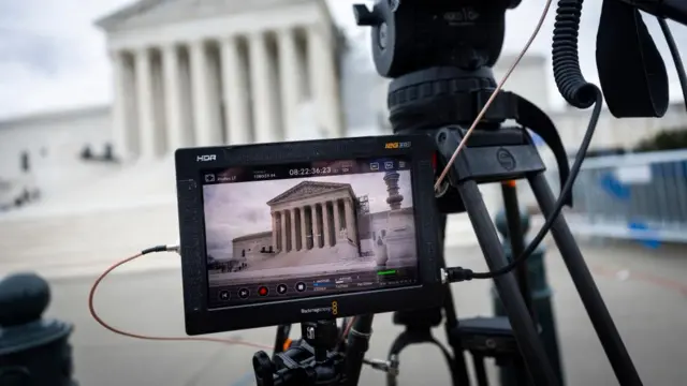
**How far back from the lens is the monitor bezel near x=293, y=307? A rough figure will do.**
15 in

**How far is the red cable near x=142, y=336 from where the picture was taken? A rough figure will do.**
18 in

